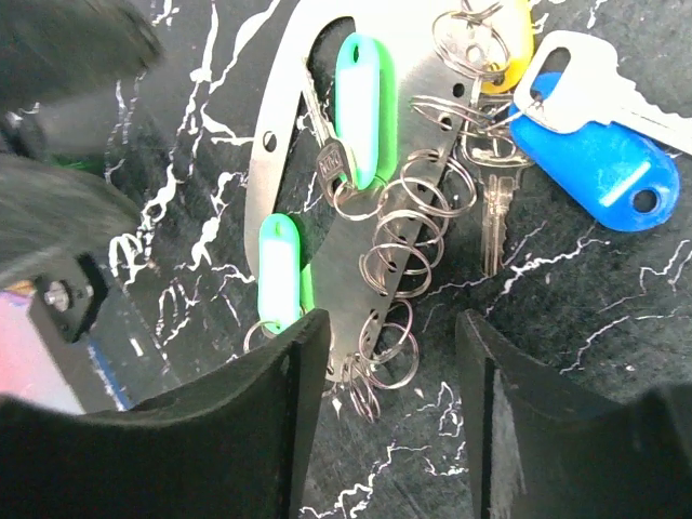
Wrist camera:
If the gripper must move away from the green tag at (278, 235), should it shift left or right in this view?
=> Right.
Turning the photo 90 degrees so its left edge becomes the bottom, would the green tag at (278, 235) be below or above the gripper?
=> Below.
